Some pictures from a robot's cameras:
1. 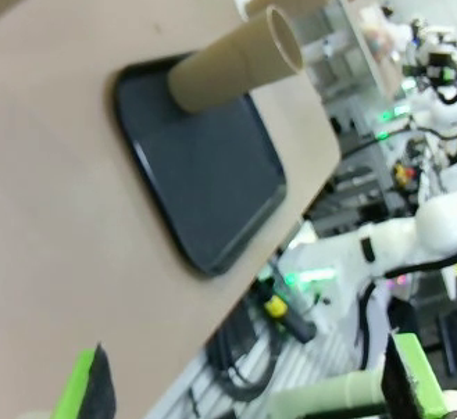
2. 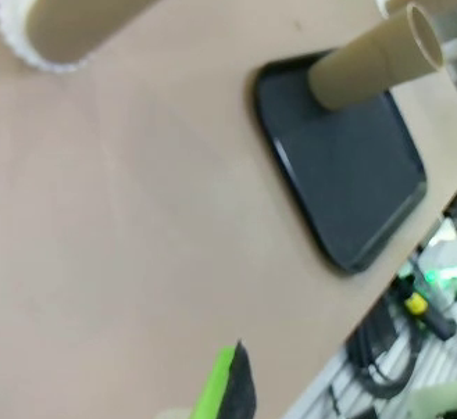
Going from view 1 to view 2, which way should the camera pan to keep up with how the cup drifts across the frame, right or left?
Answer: Right
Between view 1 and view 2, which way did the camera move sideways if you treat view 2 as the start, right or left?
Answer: Right
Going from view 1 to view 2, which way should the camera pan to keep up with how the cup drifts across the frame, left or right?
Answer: Right
